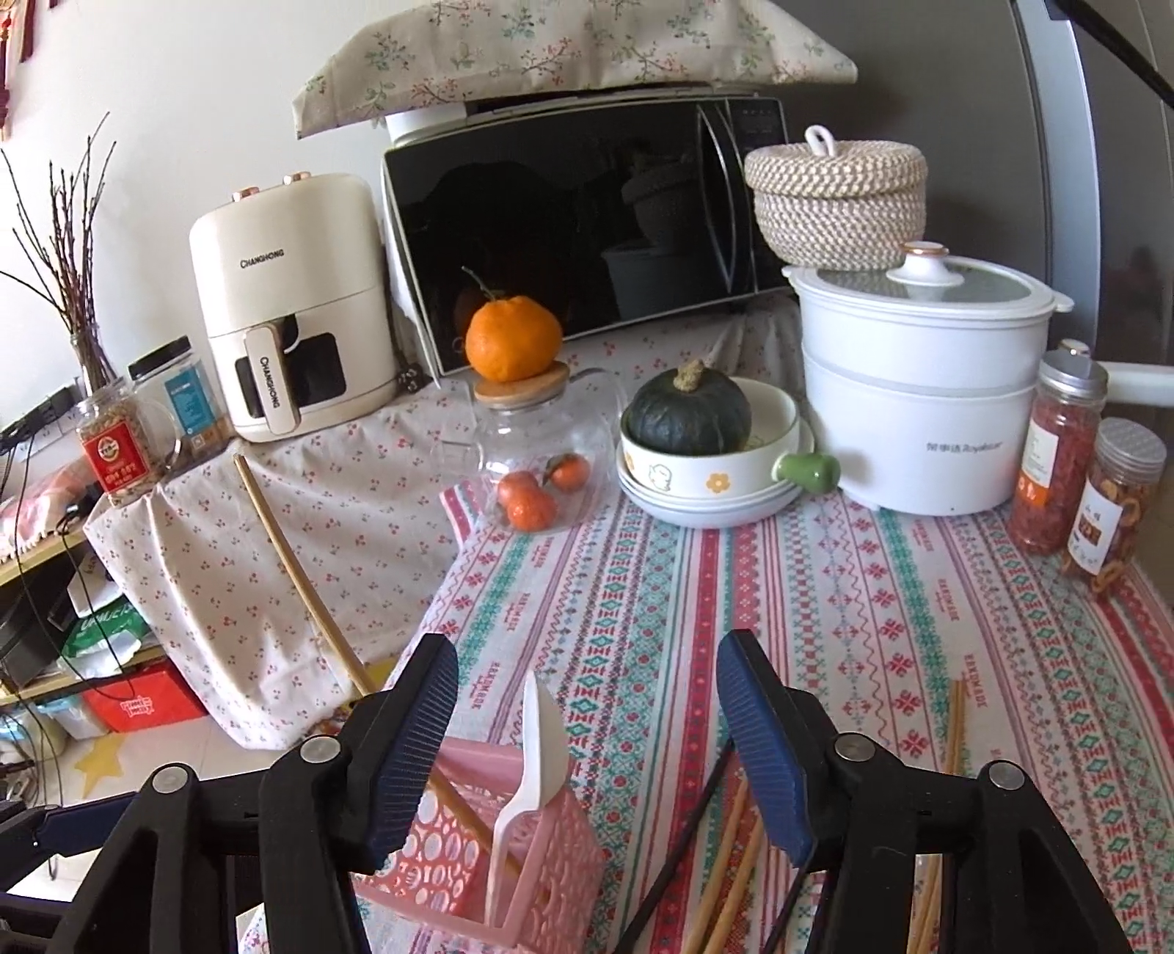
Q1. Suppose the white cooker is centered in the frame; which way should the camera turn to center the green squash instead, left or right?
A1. left

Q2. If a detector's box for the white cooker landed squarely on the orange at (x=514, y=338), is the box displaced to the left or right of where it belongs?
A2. left

